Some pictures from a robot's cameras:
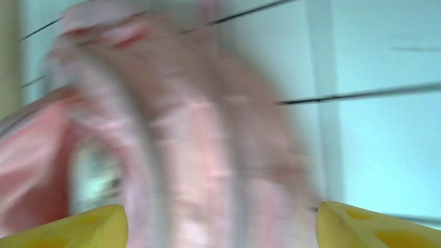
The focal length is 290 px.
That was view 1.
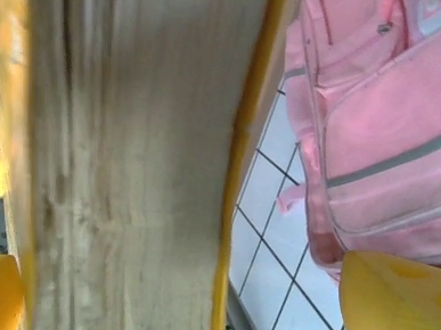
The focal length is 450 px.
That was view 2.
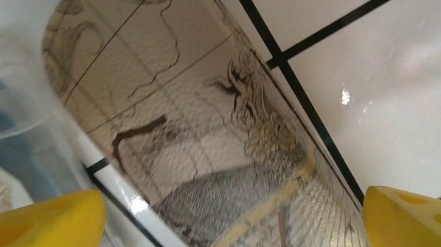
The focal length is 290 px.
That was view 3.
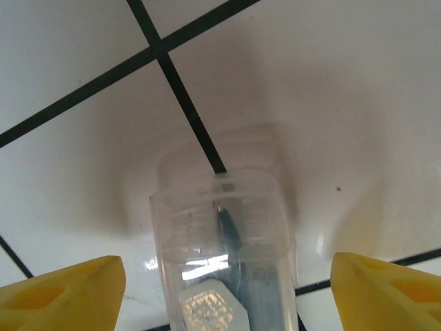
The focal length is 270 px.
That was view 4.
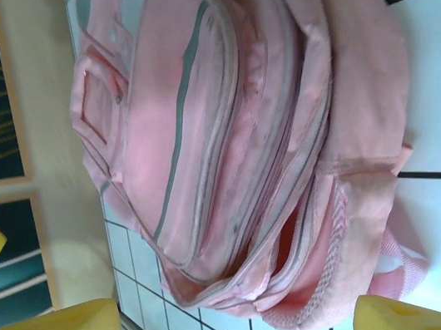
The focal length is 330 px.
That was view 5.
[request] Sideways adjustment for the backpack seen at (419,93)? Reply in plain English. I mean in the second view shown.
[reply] The off-center distance of the backpack seen at (419,93) from the gripper centerline is 196mm right.
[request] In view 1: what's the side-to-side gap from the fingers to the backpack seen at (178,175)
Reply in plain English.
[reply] The lateral shift required before the jaws line up with the backpack seen at (178,175) is 29mm left.
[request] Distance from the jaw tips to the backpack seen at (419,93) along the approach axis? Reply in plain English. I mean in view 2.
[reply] The remaining forward travel before the fingers are even with the backpack seen at (419,93) is 255mm.
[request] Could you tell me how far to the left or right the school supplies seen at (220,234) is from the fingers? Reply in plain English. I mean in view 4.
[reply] I need to move sideways to line up with the school supplies seen at (220,234), and the move is 2mm left.
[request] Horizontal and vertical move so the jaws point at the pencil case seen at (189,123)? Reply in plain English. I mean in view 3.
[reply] The sideways and vertical offset from the gripper's axis to the pencil case seen at (189,123) is 12mm left and 29mm up.
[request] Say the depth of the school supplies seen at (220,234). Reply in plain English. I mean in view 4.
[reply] From the lens, the school supplies seen at (220,234) is about 91mm away.
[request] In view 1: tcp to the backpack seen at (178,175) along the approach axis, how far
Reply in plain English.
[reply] Projected onto the approach axis, the distance from the fingertips to the backpack seen at (178,175) comes to 99mm.
